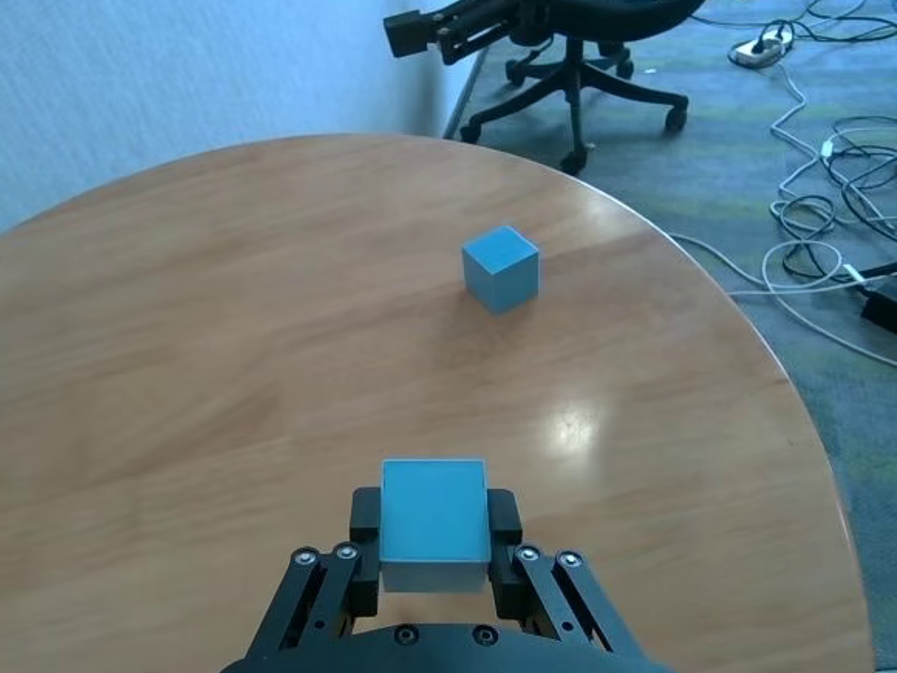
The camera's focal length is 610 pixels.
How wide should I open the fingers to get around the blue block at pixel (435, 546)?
1.1 inches
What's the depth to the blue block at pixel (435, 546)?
6.3 inches
